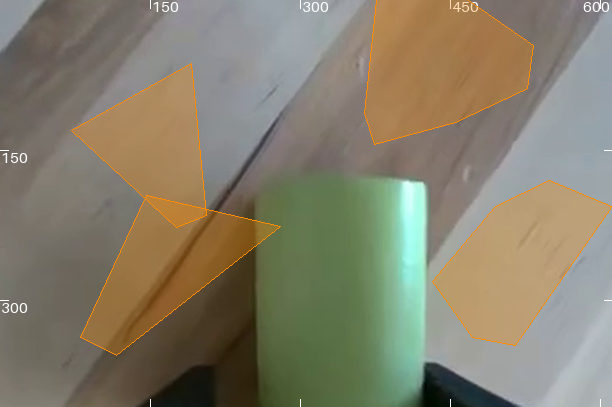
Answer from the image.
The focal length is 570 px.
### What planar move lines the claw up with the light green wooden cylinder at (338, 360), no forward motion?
right 0.1 centimeters, up 1.3 centimeters

